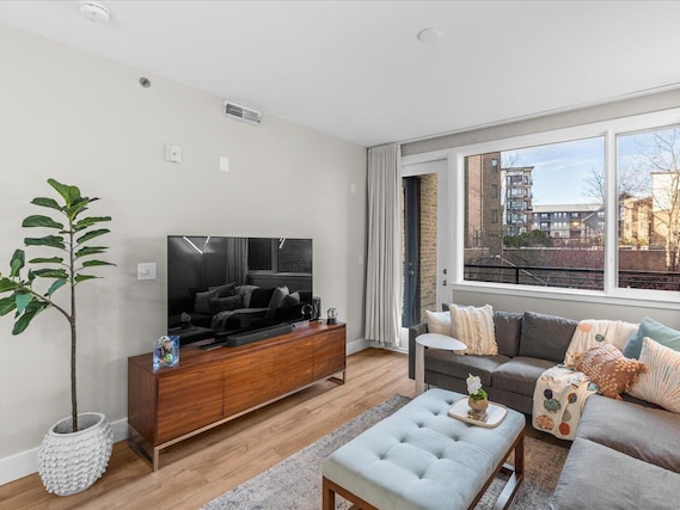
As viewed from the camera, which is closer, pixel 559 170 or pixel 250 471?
pixel 250 471

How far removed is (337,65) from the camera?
257cm

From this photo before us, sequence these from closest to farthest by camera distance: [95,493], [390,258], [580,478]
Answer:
1. [580,478]
2. [95,493]
3. [390,258]

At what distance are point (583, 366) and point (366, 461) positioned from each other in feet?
6.15

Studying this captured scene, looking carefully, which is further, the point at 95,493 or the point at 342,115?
the point at 342,115

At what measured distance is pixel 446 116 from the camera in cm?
356

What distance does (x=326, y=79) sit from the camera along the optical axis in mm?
2796

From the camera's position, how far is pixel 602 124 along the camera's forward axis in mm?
3167

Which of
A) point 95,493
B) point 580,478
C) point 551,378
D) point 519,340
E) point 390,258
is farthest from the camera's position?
point 390,258

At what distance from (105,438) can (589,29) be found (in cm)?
372

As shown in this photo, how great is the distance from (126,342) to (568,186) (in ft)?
13.6

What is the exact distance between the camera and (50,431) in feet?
6.88

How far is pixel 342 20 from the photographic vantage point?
2.06 metres

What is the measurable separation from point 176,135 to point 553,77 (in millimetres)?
2948

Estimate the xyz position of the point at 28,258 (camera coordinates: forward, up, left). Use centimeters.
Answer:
(228, -2, 189)

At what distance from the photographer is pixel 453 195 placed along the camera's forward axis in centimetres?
408

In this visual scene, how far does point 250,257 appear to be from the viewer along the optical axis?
119 inches

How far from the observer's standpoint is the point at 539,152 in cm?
372

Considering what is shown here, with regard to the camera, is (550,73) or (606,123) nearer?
(550,73)

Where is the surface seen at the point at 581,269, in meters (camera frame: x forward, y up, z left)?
(3.47, -0.14, -2.39)

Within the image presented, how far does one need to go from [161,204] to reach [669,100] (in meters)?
4.17

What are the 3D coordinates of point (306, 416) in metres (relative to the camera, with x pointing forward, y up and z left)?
(2.94, -1.31, 0.27)

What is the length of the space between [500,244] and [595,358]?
5.76 feet
